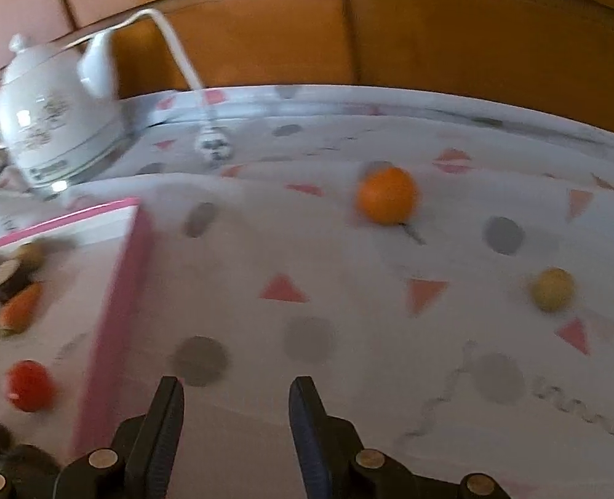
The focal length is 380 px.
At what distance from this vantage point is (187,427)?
6.10 inches

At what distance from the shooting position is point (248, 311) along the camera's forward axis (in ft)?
0.674

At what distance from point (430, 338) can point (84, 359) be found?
19.4 centimetres

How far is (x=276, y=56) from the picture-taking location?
392mm

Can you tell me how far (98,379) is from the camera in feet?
0.498

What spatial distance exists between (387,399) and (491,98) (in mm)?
343

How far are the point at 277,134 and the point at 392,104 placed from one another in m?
0.127

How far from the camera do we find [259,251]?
0.237 metres

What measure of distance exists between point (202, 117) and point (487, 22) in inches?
13.24

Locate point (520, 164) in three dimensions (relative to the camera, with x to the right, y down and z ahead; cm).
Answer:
(19.2, -7.7, 29.1)

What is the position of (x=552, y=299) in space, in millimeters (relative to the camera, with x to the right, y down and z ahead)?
(147, 25, 188)

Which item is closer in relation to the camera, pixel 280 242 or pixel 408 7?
pixel 280 242

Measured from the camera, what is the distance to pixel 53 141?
0.323 meters

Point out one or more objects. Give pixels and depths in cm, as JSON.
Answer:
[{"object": "table", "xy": [366, 322], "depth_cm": 19.8}, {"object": "orange", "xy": [385, 195], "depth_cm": 23.9}, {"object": "small yellowish fruit", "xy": [551, 288], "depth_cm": 18.8}]

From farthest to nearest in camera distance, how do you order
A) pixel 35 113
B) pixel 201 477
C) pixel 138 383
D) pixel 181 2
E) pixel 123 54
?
pixel 123 54 → pixel 181 2 → pixel 35 113 → pixel 138 383 → pixel 201 477

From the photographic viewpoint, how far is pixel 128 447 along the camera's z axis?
0.236ft

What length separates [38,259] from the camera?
0.826ft

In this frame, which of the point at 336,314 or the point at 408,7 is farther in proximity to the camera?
the point at 408,7
